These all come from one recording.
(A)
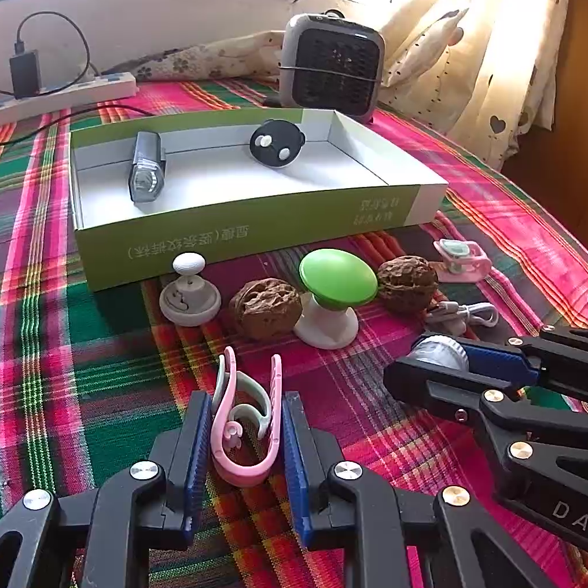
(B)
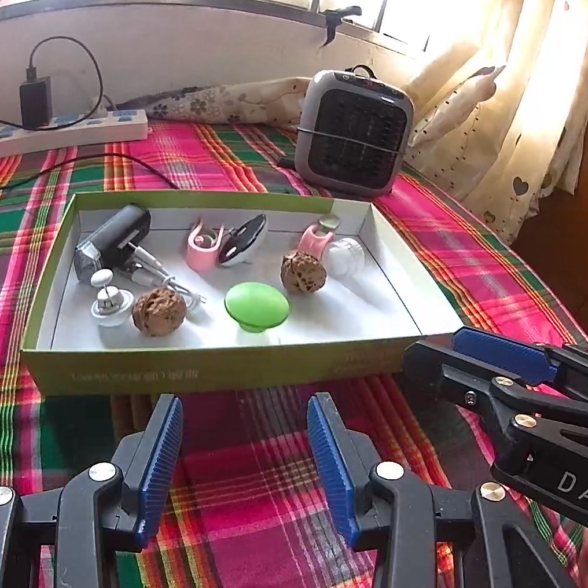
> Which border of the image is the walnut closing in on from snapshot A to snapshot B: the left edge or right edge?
Left edge
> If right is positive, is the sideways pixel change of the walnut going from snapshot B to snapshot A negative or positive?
Positive
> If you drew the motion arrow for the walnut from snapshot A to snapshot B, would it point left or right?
Left
